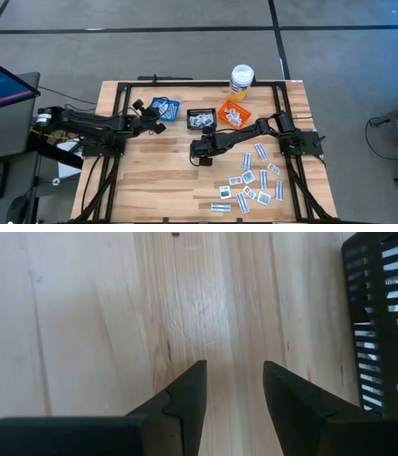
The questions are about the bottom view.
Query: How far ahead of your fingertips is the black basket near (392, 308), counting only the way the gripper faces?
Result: 0.008 m
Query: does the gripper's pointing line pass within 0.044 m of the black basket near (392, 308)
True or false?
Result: False
